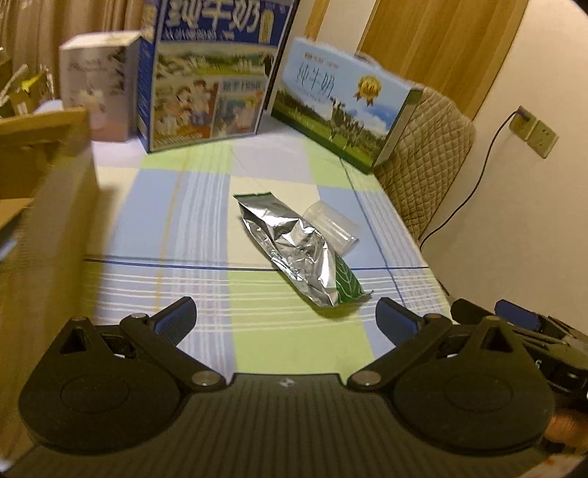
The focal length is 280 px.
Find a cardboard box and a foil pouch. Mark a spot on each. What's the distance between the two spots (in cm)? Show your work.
Cardboard box: pixel (99, 65), depth ~ 28.7 cm
Foil pouch: pixel (294, 246), depth ~ 30.8 cm
Offset in the image plane ~ 40.2 cm
Depth offset = 30.8 - 28.7 = 2.1 cm
Total distance = sqrt(offset in the image plane**2 + depth offset**2) = sqrt(40.2**2 + 2.1**2) = 40.3 cm
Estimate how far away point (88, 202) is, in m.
0.27
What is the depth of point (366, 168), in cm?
52.8
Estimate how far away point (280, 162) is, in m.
0.48
